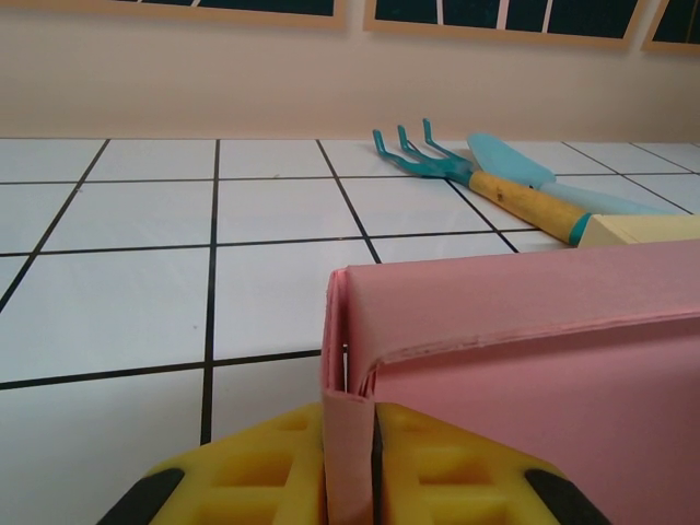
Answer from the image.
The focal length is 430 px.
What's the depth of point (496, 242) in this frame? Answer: 30.2 cm
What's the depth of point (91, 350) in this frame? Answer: 19.1 cm
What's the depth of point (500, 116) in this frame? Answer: 51.8 cm
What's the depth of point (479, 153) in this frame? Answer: 39.9 cm
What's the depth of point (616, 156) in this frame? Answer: 48.8 cm
